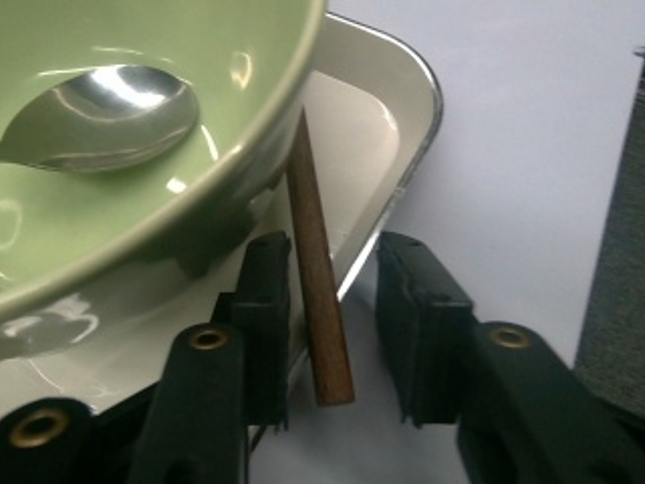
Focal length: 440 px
Please tell me whether the brown chopstick at (319, 303) or the small white dish at (394, 130) is farther from the camera. -> The small white dish
is the surface at (170, 245) more distant from the lens than the surface at (136, 39) -> No
Along the viewing direction, how far away is the surface at (35, 180) (centimeters)? No need to be exact. -> Around 12 centimetres
Quick one: depth of the surface at (206, 87) (centimeters)? No need to be exact. -> Around 12 centimetres
Is the metal spoon at (71, 115) in excess of 20 centimetres from the lens? -> No
What's the distance from my viewpoint to the surface at (23, 174) (centimeters)? No need to be exact. -> Around 12 centimetres
